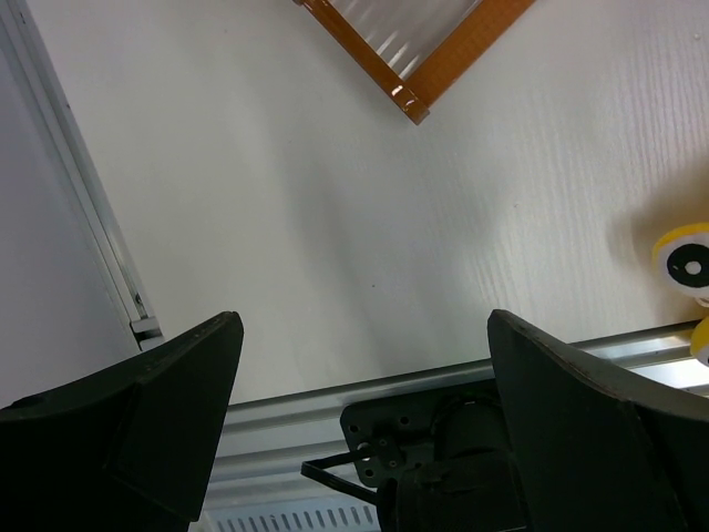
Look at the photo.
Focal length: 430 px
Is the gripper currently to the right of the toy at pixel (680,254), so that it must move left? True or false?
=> False
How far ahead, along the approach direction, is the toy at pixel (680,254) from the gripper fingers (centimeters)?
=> Approximately 7.4 cm
